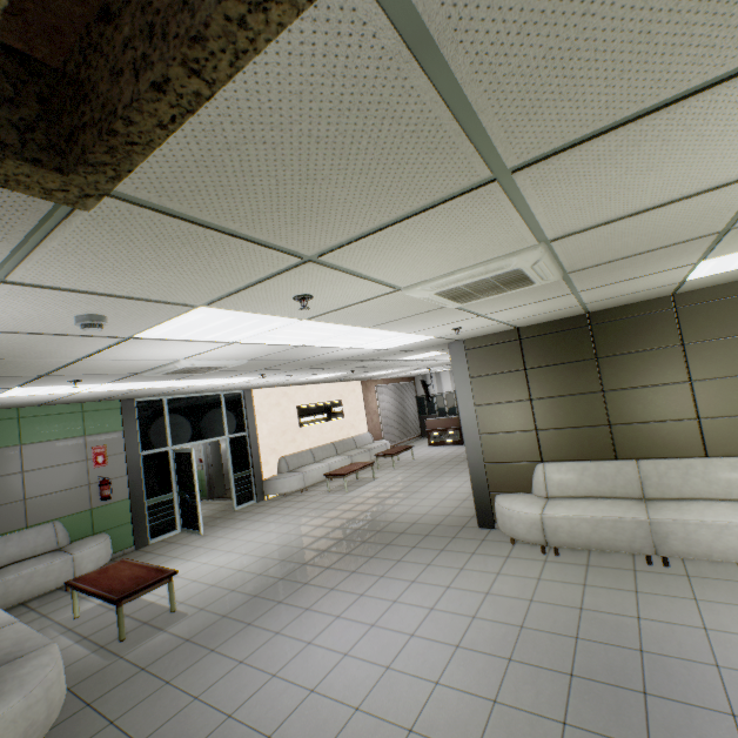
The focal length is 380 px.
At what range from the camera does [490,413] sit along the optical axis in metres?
6.43

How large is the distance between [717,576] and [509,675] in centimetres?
284

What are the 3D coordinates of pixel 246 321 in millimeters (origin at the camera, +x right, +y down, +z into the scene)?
(-1011, -392, 3100)

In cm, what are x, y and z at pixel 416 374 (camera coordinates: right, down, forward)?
(232, 26, 1827)

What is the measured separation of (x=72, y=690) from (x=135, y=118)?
5546 millimetres

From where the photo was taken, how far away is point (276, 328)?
3.60m

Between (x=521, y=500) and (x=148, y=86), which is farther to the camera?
(x=521, y=500)

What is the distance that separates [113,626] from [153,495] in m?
4.02

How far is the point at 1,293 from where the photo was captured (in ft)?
6.05

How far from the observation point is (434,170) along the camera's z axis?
1345 millimetres

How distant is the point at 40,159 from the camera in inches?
36.8

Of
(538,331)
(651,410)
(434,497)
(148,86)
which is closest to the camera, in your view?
(148,86)

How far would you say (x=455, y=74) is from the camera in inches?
37.0

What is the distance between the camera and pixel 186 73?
737mm

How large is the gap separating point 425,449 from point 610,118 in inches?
605

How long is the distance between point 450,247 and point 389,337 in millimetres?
3120

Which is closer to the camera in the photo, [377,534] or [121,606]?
[121,606]

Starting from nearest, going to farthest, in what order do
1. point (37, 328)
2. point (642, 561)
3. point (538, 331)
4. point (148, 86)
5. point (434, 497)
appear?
point (148, 86)
point (37, 328)
point (642, 561)
point (538, 331)
point (434, 497)

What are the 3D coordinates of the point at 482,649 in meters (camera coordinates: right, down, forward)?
(1.08, 2.67, 3.59)

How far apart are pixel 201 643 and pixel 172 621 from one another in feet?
2.95

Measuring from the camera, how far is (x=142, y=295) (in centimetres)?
216

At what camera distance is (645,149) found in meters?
1.41

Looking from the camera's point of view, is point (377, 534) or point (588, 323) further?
point (377, 534)
